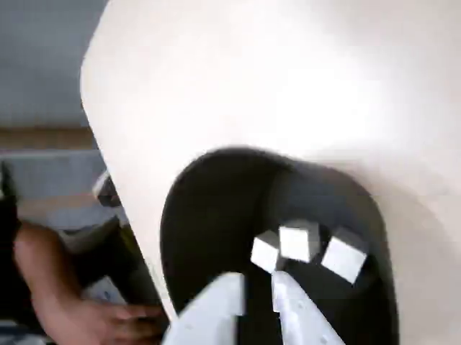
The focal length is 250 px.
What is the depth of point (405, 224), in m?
0.160
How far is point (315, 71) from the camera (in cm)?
18.5
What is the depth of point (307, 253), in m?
0.182
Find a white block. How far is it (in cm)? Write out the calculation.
Pixel: (344, 258)
Endpoints: (335, 272), (356, 236)
Size in the image = sqrt((356 - 335)**2 + (272 - 236)**2) = 42 px
Physical size ~ 3.0 cm
Depth = focal length * physical size / size in the image = 250 * 3.0 / 42 = 17.9 cm
